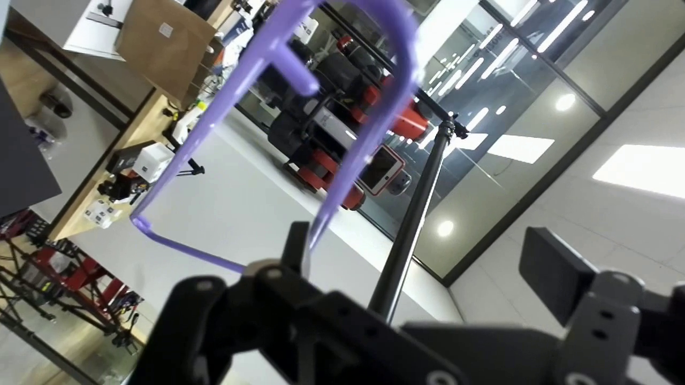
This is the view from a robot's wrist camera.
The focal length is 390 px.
the surface at (373, 231) depth estimate: 3.0 metres
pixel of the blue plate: Blue plate not found
the surface at (28, 361) camera depth: 2.9 metres
